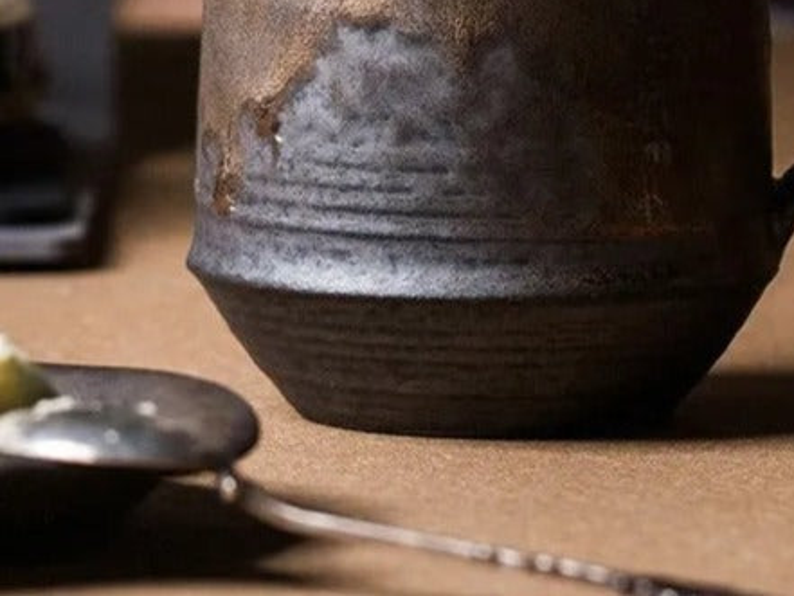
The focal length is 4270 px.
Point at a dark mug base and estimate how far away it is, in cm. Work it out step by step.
Pixel: (483, 357)
Endpoints: (240, 341), (710, 362)
Size in the image = √((710 - 240)² + (362 - 341)²) = 470 px
Real size ≈ 6.7 cm
Distance = focal length × real size / size in the image = 4270 × 6.7 / 470 = 60.9 cm
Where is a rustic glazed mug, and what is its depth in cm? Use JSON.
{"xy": [499, 47], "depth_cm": 59.2}
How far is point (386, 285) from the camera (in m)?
0.594
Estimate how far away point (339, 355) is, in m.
0.605
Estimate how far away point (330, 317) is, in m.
0.600
